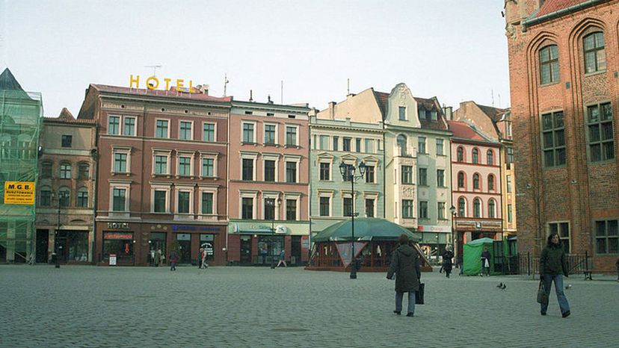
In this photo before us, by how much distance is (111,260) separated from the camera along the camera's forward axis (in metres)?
56.7

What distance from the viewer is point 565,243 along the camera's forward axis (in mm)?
34562

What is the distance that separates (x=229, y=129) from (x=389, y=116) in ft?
56.1

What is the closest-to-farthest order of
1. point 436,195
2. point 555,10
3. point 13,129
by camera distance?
point 555,10, point 13,129, point 436,195

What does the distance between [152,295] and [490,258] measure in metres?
24.7

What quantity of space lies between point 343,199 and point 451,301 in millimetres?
50336

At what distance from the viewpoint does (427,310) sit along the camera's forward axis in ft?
50.4

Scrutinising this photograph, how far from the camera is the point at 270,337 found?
10.3m

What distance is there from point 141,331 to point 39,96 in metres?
50.4

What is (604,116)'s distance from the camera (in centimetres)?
3353

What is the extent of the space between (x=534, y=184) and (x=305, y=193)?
33900 millimetres

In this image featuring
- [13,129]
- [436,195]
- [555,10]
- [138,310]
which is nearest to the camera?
[138,310]

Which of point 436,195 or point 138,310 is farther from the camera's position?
point 436,195

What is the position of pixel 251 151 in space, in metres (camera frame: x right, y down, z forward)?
(-5.47, -2.08, 65.31)

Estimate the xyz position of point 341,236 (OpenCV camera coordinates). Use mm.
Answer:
(2204, 4330, 48000)

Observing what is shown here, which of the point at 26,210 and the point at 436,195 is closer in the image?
the point at 26,210

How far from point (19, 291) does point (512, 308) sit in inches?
540

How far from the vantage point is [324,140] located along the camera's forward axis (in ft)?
223

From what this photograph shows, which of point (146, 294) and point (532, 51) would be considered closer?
point (146, 294)

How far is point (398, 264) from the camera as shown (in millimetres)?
14359

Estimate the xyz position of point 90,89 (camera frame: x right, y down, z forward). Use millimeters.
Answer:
(-20995, -8075, 66438)

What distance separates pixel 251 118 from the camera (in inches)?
2584

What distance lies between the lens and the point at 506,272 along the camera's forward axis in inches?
1545
